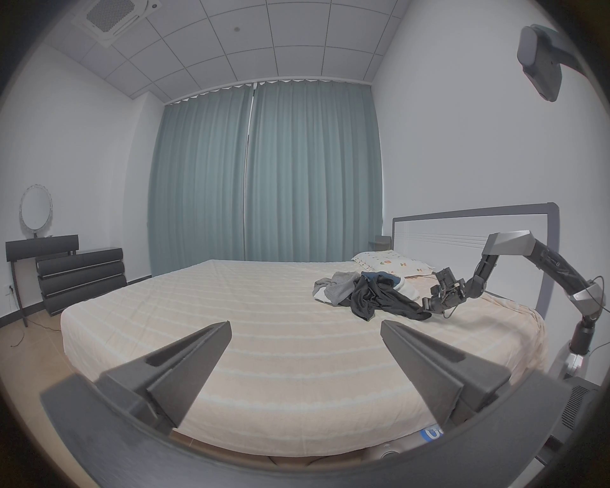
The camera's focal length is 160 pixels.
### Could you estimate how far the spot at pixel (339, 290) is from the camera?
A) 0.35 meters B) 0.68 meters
B

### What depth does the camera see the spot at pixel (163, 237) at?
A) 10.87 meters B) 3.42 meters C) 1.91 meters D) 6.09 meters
C

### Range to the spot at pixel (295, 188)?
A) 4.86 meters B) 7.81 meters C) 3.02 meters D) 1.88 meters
D

